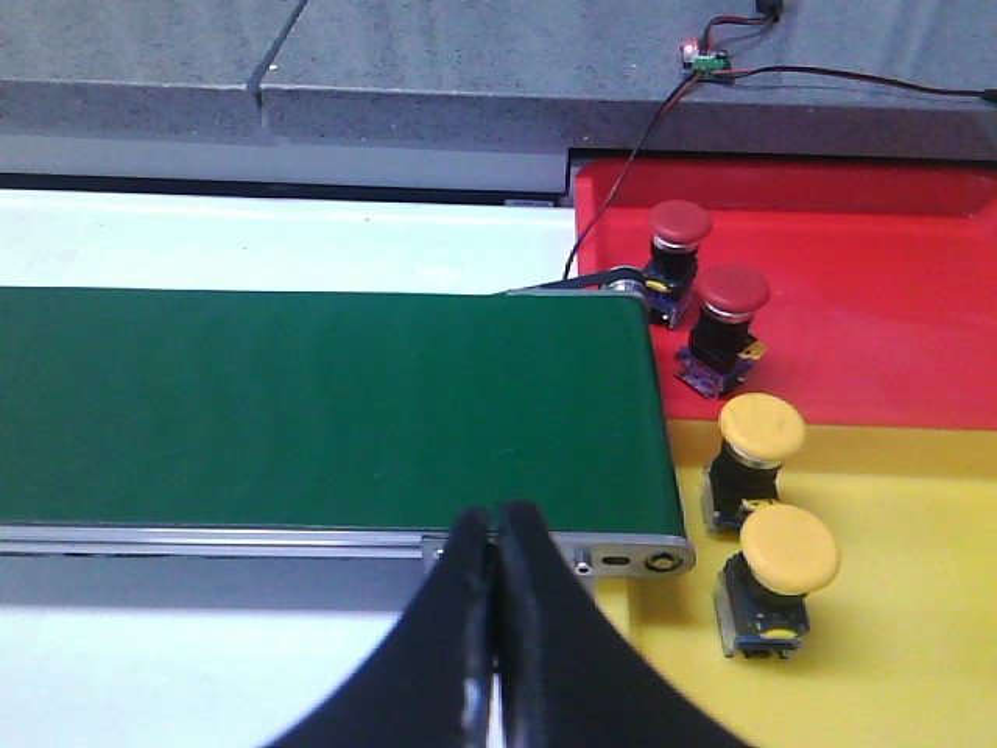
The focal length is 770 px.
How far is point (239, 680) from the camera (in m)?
0.347
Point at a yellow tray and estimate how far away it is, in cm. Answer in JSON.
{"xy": [894, 666], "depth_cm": 34.8}
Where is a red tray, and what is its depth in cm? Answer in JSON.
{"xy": [874, 253], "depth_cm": 55.4}
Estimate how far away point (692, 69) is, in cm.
54.0
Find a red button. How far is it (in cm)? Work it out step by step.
Pixel: (679, 222)
Opposite edges: (650, 222), (711, 222)
Apparent size = 711 - 650 = 61 px
Actual size: about 3.5 cm
Distance = focal length * actual size / apparent size = 770 * 3.5 / 61 = 44.2 cm
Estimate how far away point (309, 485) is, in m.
0.334
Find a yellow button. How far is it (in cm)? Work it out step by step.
Pixel: (790, 549)
Opposite edges: (750, 568), (828, 529)
Apparent size = sqrt((828 - 750)^2 + (568 - 529)^2) = 87 px
Actual size: about 3.7 cm
Distance = focal length * actual size / apparent size = 770 * 3.7 / 87 = 32.7 cm
